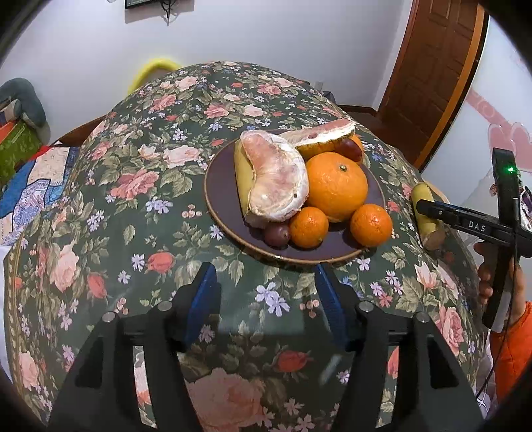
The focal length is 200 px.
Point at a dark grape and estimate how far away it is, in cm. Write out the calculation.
Position in the image: (275, 234)
Endpoints: (263, 236), (290, 236)
Span in the image = 290 - 263 = 27 px
True span ≈ 2.0 cm
Depth = focal length * true span / span in the image = 200 * 2.0 / 27 = 14.8 cm
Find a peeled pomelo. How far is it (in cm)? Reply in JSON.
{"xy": [275, 179], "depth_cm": 15.4}
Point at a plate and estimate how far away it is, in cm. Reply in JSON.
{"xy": [229, 229], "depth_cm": 16.2}
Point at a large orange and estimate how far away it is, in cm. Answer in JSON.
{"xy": [336, 185], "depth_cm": 15.7}
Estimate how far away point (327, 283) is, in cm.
8.9
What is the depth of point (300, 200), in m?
0.145
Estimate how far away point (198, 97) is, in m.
0.337
